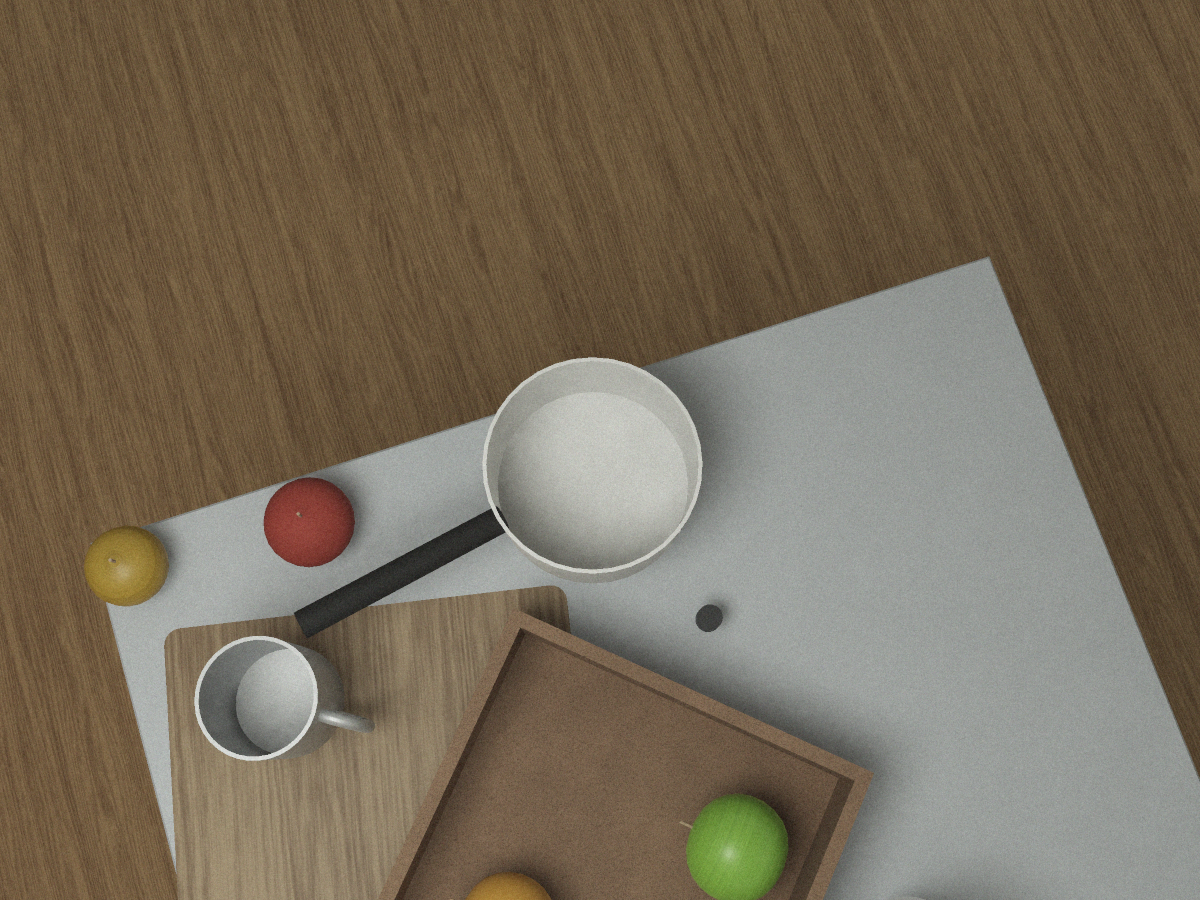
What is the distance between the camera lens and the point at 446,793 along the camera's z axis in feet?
3.566

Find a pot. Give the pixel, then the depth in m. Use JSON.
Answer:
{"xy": [564, 484], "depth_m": 1.182}

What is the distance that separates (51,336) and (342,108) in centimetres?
52.9

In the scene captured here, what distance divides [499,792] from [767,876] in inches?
8.83

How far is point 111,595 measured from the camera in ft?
3.668

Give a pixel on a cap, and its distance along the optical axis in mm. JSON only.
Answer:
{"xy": [709, 618], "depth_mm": 1141}

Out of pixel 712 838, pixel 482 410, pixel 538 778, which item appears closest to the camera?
pixel 712 838

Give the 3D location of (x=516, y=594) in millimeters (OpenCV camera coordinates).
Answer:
(-69, 119, 1167)

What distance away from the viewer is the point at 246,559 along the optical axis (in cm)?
117.3

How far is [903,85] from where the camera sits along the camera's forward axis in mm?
2083

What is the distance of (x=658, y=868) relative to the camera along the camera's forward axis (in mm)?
1121

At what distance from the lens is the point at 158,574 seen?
113.0 centimetres

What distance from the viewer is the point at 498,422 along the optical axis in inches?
43.65

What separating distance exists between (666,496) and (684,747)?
20.5 centimetres

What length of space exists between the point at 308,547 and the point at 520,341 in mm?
926

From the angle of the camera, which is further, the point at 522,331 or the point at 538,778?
the point at 522,331

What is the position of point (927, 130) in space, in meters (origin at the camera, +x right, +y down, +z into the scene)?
(0.479, -0.467, 2.069)

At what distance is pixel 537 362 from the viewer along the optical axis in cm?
199.9
